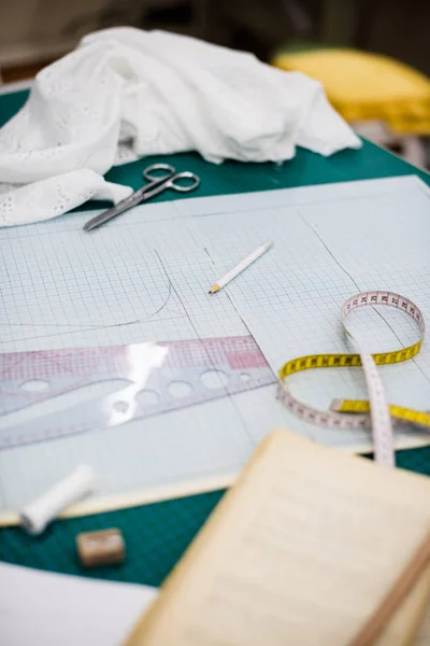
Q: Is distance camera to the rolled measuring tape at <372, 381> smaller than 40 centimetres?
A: nope
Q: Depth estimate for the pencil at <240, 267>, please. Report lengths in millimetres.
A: 1139
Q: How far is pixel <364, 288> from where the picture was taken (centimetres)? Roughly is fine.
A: 113
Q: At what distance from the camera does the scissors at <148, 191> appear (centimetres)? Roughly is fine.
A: 129
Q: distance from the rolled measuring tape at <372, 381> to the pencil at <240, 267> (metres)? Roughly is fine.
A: 0.23
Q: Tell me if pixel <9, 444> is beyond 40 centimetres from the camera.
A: yep
